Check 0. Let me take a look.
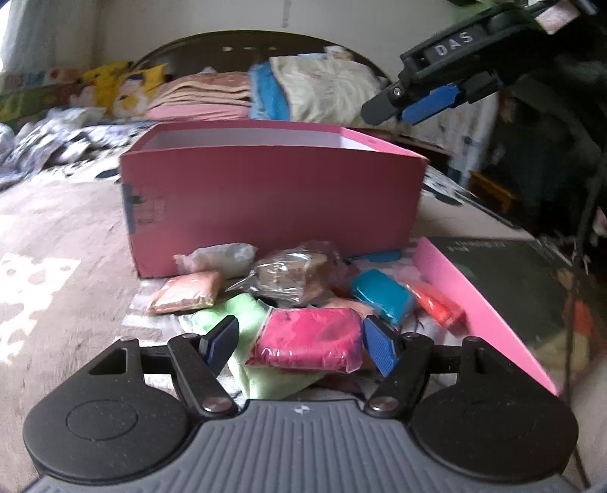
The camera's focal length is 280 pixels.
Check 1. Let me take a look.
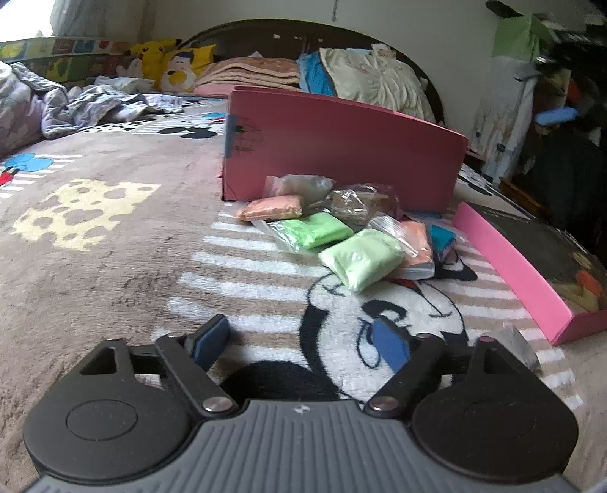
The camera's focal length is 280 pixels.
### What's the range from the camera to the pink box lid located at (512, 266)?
20.8 cm

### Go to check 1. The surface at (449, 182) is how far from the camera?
30.3 cm

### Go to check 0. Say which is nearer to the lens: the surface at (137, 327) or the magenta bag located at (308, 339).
The magenta bag located at (308, 339)

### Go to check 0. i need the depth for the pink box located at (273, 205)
21.7 cm

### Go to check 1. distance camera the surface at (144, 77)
129.9 cm

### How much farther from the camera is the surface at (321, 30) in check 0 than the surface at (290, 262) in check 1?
118.8 cm

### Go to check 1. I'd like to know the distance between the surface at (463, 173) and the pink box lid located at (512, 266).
52.8 cm

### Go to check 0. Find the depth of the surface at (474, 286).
19.7 cm

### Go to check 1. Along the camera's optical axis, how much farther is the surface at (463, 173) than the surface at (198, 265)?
45.4 cm

